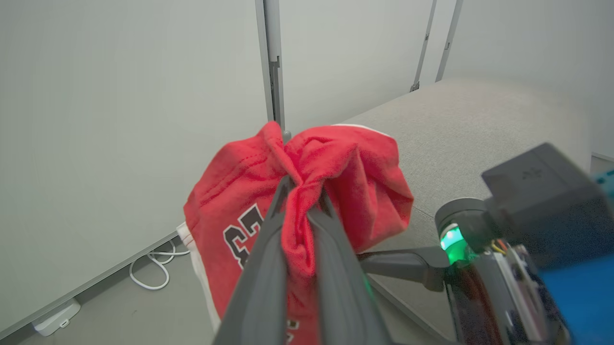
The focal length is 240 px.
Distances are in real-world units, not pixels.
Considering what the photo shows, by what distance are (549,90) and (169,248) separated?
1.523 metres

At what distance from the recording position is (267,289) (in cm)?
5.7

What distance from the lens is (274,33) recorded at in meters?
0.666

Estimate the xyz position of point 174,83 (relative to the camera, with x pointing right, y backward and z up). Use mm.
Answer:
(-308, -538, 191)

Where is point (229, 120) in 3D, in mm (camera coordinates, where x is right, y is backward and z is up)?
(-225, -681, 130)

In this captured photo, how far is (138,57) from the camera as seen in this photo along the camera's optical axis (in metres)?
0.470

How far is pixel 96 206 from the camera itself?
0.519m

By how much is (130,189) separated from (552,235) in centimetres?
70.5

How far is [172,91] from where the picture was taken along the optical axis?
54.2 cm

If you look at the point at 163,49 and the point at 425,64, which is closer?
the point at 163,49

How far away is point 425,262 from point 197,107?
0.615m

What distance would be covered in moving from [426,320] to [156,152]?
2.286ft

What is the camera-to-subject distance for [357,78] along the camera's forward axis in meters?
1.032

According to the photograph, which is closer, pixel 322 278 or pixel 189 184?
pixel 322 278

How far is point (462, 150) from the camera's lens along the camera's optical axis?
0.484m

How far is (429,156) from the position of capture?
0.474 m

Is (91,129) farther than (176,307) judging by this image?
No

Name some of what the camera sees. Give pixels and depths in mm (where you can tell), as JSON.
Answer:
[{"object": "red garment", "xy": [335, 167]}, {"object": "light-grey seat", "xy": [461, 129], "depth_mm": 559}]
